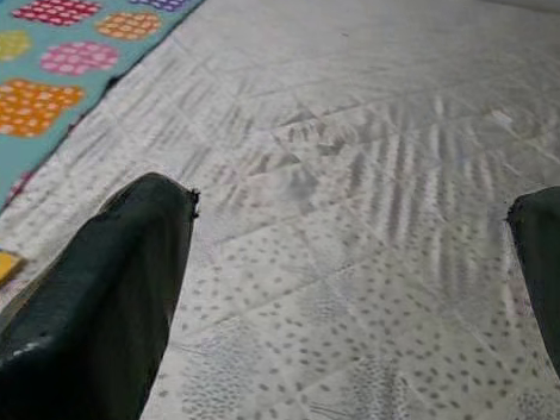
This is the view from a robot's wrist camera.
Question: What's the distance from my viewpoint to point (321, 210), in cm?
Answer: About 62.5 cm.

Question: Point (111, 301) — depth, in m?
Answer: About 0.066 m.

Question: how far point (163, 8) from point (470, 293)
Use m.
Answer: About 0.855 m.

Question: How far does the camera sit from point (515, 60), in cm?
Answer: About 101.8 cm.

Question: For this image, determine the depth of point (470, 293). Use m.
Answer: About 0.544 m.

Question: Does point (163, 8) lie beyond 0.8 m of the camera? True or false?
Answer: True.

